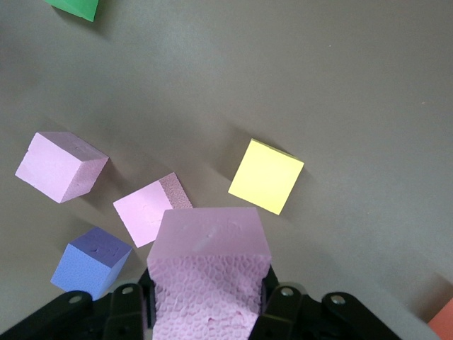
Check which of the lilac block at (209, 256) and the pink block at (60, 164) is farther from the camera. the pink block
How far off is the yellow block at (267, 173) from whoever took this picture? approx. 28.9 centimetres
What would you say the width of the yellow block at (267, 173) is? approx. 6.1 centimetres
